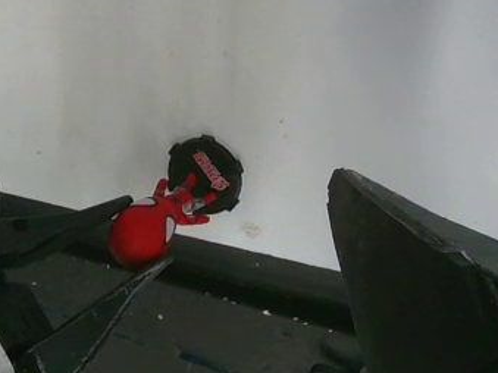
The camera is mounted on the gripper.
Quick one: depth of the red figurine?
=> 33.1 centimeters
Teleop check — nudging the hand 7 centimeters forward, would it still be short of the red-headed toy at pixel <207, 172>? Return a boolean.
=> true
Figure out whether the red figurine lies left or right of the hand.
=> left
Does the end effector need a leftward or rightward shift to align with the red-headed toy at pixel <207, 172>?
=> right
